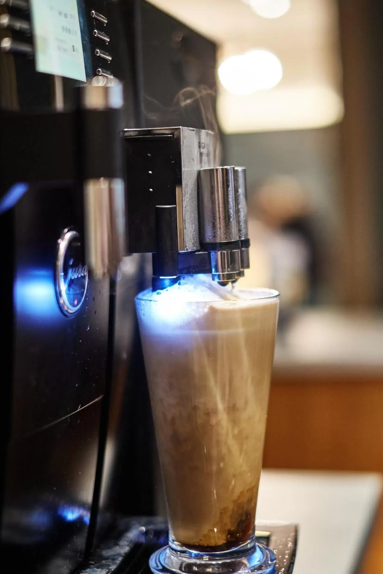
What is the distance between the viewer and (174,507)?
0.63 m

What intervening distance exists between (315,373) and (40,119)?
6.07 ft

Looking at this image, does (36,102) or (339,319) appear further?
(339,319)

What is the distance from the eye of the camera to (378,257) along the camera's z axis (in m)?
3.59

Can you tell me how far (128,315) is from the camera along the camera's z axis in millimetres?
718

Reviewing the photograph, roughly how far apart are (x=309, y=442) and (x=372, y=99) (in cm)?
184

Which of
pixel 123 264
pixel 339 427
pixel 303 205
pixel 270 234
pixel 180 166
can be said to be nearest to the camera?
pixel 180 166

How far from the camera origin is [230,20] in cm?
386

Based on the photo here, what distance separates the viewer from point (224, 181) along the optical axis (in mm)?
601

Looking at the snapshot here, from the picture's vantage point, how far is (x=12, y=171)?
18.8 inches

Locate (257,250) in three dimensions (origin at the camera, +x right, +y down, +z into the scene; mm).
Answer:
(213, -118, 2585)

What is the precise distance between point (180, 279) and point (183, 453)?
14cm

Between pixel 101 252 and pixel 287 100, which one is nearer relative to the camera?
pixel 101 252

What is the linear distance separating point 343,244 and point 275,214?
13.4 inches

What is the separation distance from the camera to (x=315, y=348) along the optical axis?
242 centimetres

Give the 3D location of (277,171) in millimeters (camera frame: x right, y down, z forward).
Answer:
(462, -623, 4322)

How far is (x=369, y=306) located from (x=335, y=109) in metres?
1.04

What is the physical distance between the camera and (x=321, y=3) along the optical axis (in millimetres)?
3674

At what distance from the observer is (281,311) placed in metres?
2.58

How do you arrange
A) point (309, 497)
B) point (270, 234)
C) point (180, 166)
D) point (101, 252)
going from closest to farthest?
point (101, 252)
point (180, 166)
point (309, 497)
point (270, 234)

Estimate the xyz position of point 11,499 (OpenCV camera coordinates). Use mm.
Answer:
(-118, 139, 525)

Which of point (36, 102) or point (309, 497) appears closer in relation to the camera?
point (36, 102)

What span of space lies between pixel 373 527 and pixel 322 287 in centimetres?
309
